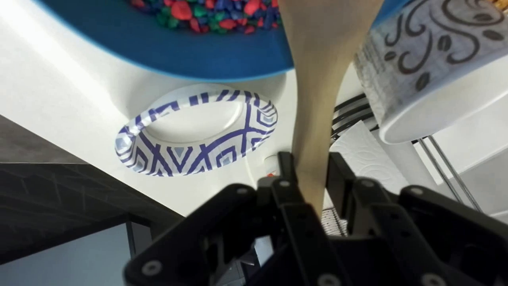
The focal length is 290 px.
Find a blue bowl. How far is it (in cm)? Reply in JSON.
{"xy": [212, 58], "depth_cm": 15.1}
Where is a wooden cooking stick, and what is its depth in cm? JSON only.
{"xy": [327, 24], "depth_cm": 14.2}
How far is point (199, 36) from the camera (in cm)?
14.9
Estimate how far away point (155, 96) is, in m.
0.25
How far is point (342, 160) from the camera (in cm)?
15.4
